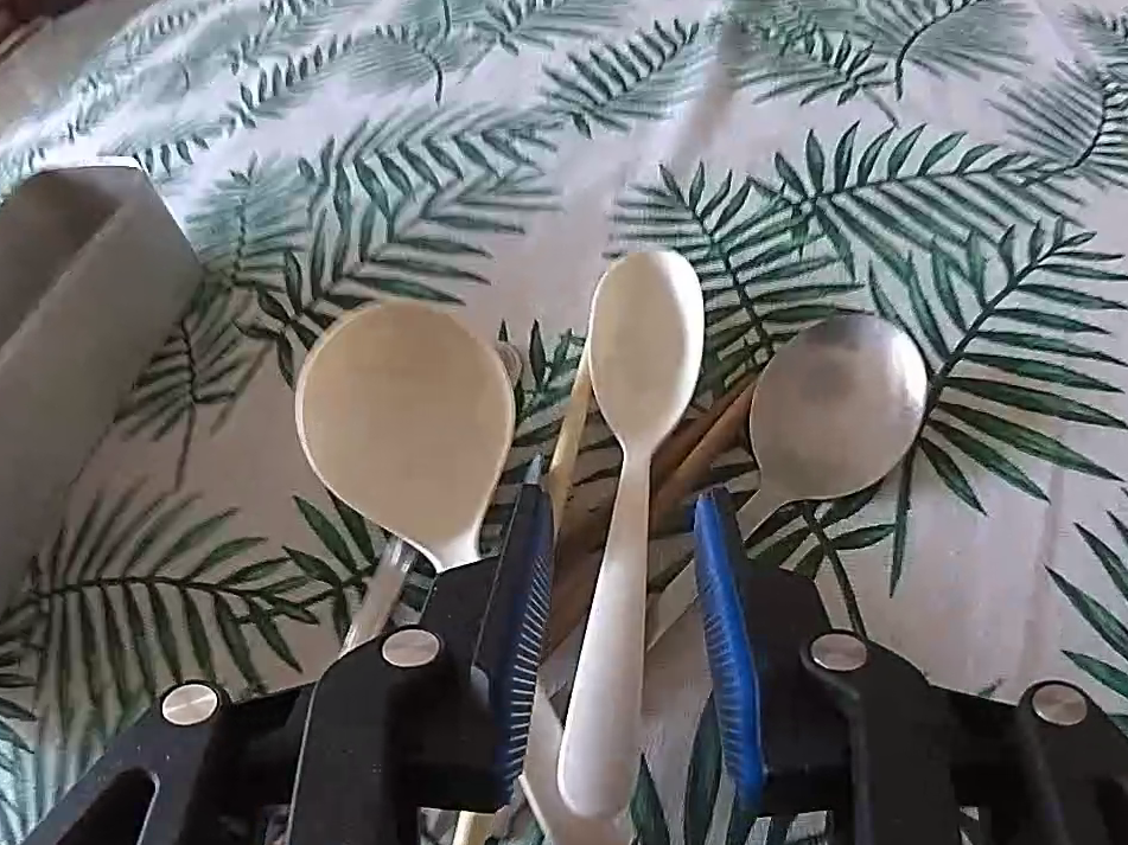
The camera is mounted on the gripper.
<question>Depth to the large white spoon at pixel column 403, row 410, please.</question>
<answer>The depth is 17.3 centimeters.</answer>
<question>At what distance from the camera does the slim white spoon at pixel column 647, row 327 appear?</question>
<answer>Roughly 19.6 centimeters.</answer>
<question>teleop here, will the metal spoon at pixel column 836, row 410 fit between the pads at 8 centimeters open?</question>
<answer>Yes.</answer>
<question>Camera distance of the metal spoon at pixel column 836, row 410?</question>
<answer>I'd say 17.2 centimeters.</answer>
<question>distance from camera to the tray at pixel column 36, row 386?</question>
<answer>Roughly 18.0 centimeters from the viewpoint.</answer>
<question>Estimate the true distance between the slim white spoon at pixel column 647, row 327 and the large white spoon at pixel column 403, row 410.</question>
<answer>Somewhere around 6.7 centimeters.</answer>
